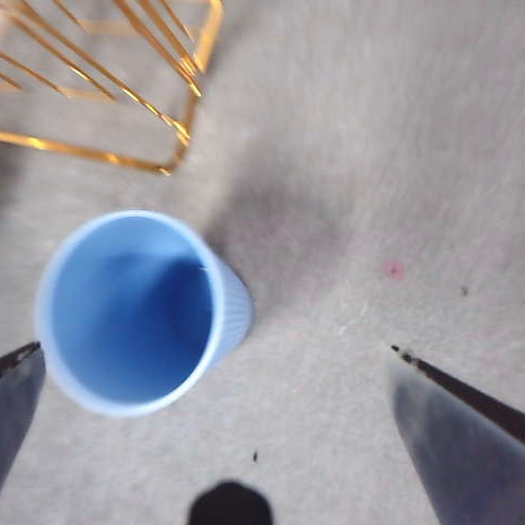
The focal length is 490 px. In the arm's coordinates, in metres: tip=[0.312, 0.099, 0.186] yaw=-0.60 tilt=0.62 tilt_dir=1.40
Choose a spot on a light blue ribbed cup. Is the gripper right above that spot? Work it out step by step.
Light blue ribbed cup: at (141, 308)
Where the gripper would land: (307, 366)
Offset right in the image ≈ -0.090 m
Offset up in the image ≈ 0.031 m
Image right, in the arm's axes = (cos(yaw), sin(yaw)) = (cos(-0.60), sin(-0.60)) = (0.825, -0.565)
Image up, in the arm's axes = (-sin(yaw), cos(yaw)) = (0.565, 0.825)
Move = offset right · image right + offset up · image up = -0.090 · (0.825, -0.565) + 0.031 · (0.565, 0.825) = (-0.057, 0.076) m
New position = tip + move = (0.312, 0.099) + (-0.057, 0.076) = (0.255, 0.175) m
Length of the move = √((-0.057)² + 0.076²) = 0.095 m
Lined up (within 0.02 m)? 0.095 ≥ 0.02, so no
